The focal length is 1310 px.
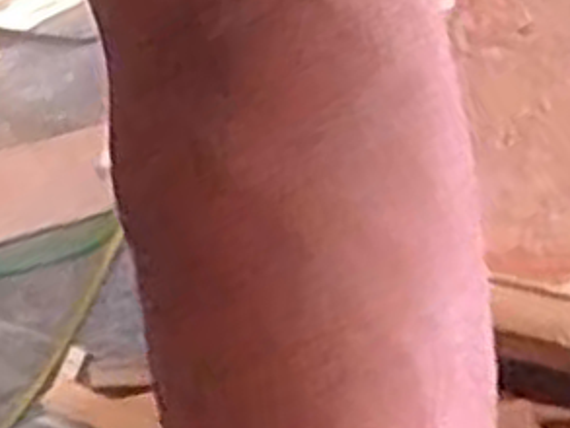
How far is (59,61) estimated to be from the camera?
5.830 ft

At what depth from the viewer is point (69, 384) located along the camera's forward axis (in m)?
1.364

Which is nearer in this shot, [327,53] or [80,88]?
[327,53]

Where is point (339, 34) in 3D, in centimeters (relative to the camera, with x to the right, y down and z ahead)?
(1.2, -4.0, 29.4)

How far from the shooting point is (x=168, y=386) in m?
0.286

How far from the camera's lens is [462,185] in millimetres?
290

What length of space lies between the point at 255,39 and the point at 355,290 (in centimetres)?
5.9

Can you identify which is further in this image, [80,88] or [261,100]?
[80,88]

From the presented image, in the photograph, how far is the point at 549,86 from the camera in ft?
1.609

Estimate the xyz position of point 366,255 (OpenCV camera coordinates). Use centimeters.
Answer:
(1.6, 0.8, 27.1)

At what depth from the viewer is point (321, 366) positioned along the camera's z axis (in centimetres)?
25.7

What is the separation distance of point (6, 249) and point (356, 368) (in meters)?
1.279

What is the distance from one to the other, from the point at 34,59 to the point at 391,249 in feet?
5.170

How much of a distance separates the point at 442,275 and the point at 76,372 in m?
1.140

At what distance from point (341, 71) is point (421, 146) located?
0.024 m

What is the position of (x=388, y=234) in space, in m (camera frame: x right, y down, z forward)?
(0.021, 0.004, 0.276)

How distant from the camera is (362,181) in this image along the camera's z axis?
283 mm

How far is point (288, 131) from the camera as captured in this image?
0.925 feet

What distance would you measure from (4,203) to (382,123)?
128.4cm

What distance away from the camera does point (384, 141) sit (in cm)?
28.7
